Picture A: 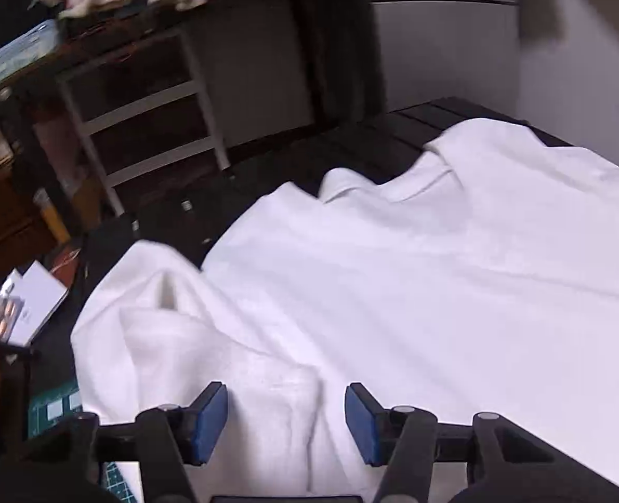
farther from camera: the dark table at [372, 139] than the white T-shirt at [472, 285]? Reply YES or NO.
YES

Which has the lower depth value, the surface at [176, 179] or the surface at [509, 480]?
surface at [509, 480]

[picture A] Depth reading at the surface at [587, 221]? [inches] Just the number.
9.8

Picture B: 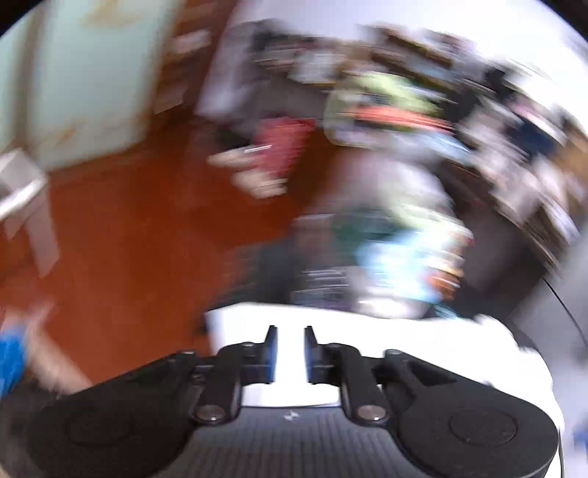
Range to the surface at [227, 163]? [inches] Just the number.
62.7

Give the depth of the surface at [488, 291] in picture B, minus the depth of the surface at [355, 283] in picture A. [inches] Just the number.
46.9

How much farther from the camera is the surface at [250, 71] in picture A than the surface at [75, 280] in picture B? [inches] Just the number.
26.0

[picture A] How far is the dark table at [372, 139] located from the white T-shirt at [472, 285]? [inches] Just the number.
10.0

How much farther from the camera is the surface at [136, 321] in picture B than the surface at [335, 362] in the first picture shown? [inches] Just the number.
21.2

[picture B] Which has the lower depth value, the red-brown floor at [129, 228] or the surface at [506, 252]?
red-brown floor at [129, 228]

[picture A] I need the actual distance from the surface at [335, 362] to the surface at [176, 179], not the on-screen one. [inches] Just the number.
49.7

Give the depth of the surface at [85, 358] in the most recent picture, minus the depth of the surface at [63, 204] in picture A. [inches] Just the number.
-12.4

